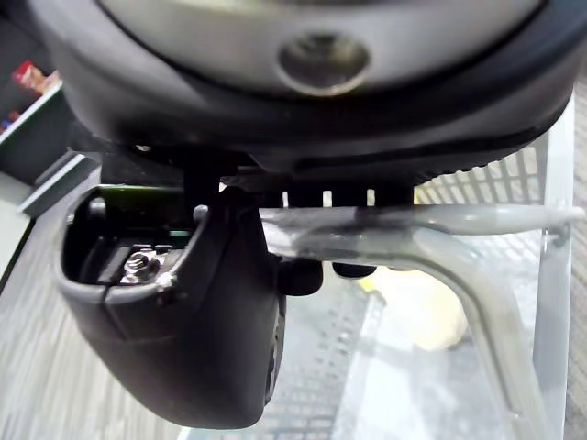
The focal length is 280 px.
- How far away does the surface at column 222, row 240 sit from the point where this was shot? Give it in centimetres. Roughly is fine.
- 6 centimetres or so.
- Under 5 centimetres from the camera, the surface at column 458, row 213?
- no
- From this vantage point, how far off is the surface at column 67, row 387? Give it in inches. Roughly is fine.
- Looks like 37 inches.
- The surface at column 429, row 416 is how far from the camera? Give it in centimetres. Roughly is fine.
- It's 28 centimetres away.
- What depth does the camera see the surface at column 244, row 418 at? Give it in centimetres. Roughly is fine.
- It's 8 centimetres away.
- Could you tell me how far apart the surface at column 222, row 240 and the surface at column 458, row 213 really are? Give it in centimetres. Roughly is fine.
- About 7 centimetres.
